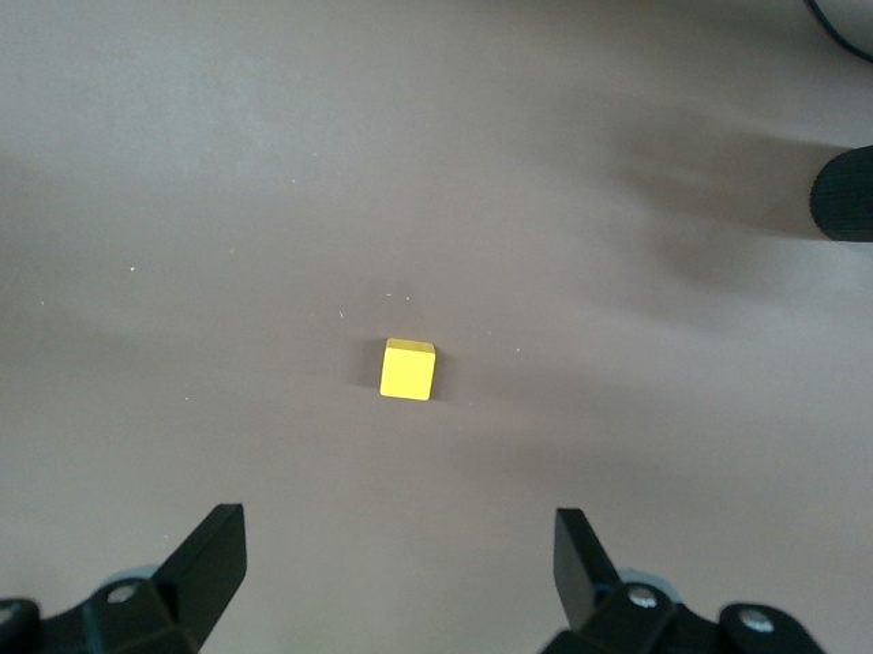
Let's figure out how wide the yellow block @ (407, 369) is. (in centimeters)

5.2 cm

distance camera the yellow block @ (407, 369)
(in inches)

20.8 in

